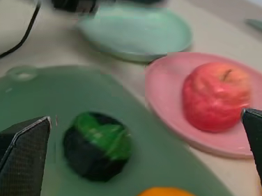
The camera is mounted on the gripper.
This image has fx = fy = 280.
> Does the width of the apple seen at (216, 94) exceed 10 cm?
no
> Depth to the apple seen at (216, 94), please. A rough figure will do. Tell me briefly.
Roughly 29 cm.
